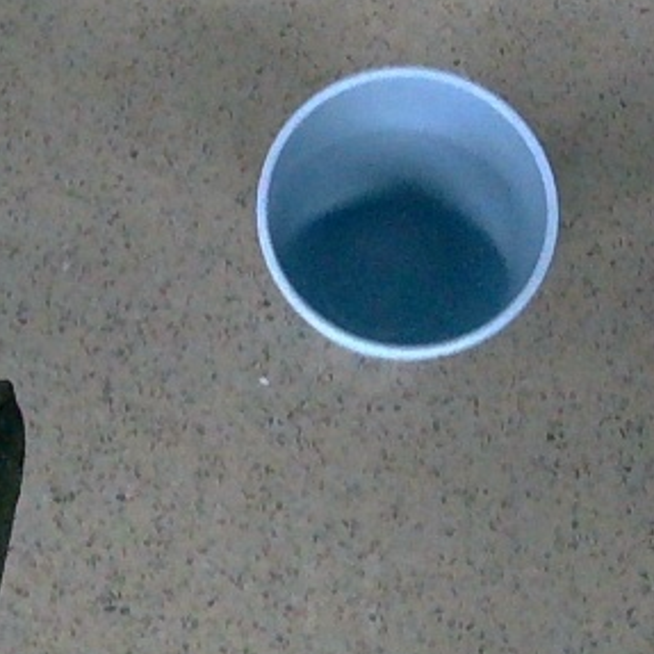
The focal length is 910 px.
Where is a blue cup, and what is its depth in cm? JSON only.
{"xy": [406, 192], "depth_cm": 32.1}
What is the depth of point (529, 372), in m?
0.32
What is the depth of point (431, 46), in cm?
36.2
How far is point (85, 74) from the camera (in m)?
0.36
